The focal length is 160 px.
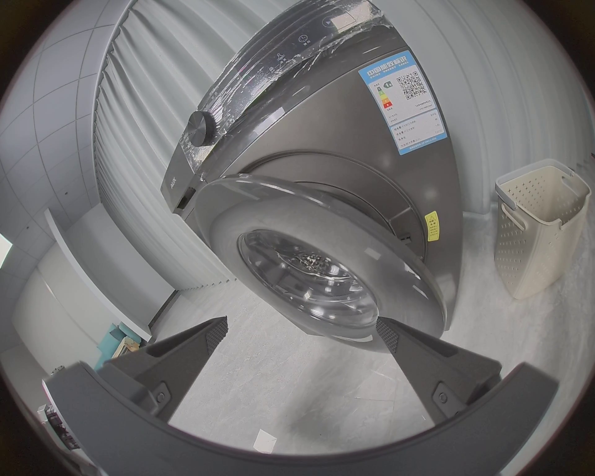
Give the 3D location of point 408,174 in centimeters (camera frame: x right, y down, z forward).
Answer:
(14.2, -8.2, 17.4)

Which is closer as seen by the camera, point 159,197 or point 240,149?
point 240,149

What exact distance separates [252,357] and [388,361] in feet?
2.376

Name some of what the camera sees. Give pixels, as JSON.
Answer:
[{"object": "small white paper", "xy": [264, 441]}, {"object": "door", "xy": [322, 260]}]

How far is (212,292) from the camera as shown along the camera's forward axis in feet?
6.385

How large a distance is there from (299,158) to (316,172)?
3.1 cm

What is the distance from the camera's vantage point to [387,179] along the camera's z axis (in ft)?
0.626

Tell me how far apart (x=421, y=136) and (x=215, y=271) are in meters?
1.998

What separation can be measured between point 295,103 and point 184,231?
167.2 centimetres

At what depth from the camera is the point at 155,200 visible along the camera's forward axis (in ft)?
4.068

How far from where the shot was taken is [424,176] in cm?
16.7

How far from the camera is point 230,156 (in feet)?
0.764

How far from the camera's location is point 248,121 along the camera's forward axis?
7.37 inches

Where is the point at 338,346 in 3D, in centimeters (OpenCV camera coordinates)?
(17.1, 45.5, 58.6)

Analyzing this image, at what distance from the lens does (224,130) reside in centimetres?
20.1

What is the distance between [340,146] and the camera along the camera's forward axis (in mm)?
184

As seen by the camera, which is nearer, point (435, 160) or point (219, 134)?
point (435, 160)

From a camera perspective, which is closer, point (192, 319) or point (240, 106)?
point (240, 106)
